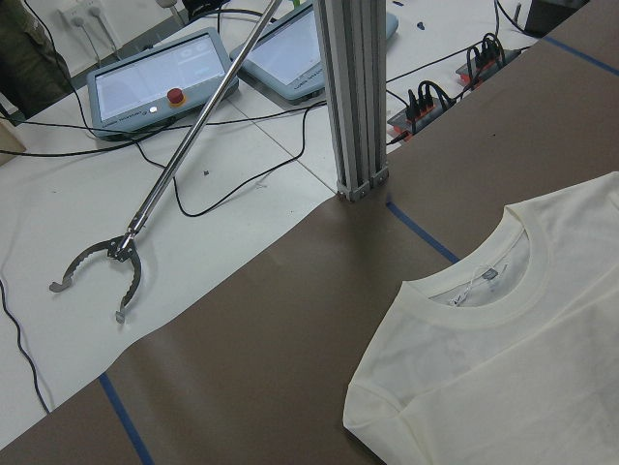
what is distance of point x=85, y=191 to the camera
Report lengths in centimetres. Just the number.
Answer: 82.7
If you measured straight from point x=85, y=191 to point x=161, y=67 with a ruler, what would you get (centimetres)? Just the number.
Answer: 31.1
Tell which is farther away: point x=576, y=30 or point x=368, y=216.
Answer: point x=576, y=30
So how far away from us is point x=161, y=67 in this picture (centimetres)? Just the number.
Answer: 94.2
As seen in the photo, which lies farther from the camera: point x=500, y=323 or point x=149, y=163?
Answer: point x=149, y=163
